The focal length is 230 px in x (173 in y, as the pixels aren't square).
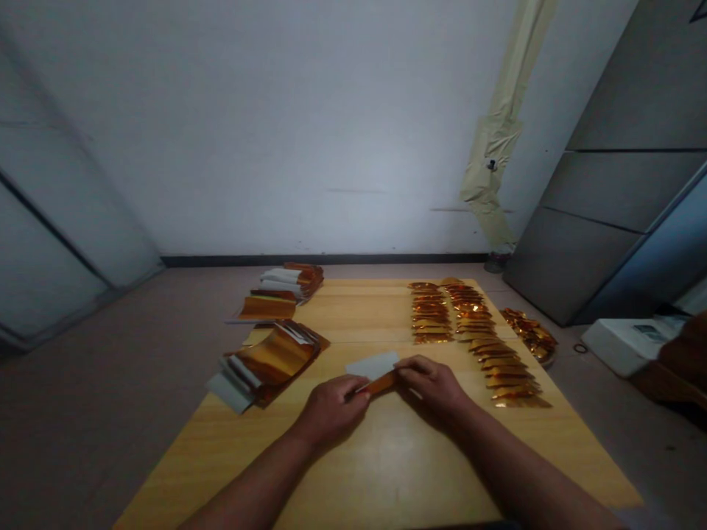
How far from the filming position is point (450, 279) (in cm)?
70.3

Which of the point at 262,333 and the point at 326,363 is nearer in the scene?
the point at 326,363

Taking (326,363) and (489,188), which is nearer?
(326,363)

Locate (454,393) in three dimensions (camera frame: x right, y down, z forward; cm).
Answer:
(14.5, 24.4, 31.3)

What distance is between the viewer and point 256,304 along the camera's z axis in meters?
0.663

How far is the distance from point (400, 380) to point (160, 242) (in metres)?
1.982

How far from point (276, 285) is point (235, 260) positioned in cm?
150.9

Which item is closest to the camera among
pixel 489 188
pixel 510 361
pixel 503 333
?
pixel 510 361

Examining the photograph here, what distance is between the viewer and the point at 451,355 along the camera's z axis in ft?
1.456

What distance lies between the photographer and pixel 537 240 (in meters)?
1.133

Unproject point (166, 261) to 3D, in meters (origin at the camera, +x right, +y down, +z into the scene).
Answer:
(-1.331, -0.036, 2.006)

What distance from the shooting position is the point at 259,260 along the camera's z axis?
6.628 feet

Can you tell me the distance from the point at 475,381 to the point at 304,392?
0.980 feet

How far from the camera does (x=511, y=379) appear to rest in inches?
14.96

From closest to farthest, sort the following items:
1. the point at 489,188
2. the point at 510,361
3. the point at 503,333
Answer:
the point at 510,361, the point at 503,333, the point at 489,188

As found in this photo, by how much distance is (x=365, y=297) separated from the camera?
25.72 inches

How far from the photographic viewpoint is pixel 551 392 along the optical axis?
348 mm

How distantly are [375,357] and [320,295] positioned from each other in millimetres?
288

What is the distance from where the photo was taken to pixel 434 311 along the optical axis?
57.2 cm

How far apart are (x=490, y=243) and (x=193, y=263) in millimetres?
2252

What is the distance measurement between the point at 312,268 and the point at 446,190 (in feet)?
3.949

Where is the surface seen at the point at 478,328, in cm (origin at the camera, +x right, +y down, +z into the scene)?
(29.5, 20.0, 50.6)

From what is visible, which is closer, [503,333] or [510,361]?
[510,361]
